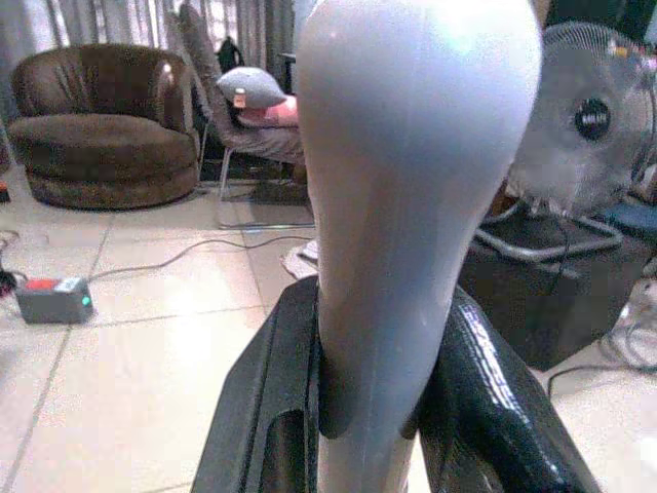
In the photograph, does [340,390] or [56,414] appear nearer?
[340,390]

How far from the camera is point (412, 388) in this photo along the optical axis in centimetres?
6.6

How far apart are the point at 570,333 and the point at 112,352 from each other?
112.2cm

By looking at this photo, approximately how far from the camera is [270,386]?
61mm

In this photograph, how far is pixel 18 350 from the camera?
99.0 cm

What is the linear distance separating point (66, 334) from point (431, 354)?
1.22m

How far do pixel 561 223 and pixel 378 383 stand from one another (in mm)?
1233

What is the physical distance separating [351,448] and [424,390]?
1.8 centimetres

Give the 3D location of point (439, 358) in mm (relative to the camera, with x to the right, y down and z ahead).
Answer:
(17, 18, 66)

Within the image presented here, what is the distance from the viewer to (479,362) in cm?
6.2

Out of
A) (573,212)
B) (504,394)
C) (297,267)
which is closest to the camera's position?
(504,394)

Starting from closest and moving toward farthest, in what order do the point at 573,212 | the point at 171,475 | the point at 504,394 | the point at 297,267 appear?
1. the point at 504,394
2. the point at 171,475
3. the point at 573,212
4. the point at 297,267

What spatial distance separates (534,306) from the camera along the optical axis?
3.228ft

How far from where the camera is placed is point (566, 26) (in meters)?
0.88

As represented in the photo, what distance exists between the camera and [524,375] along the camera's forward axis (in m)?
0.06

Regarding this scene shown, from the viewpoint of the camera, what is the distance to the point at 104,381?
0.93 m

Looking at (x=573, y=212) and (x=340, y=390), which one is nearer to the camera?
(x=340, y=390)

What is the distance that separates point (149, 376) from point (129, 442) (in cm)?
16.6

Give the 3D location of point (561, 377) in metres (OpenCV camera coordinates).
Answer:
(0.586, 0.333, 1.054)

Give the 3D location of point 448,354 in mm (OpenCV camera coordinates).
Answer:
(18, 17, 65)

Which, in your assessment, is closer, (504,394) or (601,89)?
(504,394)

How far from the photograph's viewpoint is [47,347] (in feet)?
3.30

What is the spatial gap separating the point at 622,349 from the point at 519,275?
494 millimetres
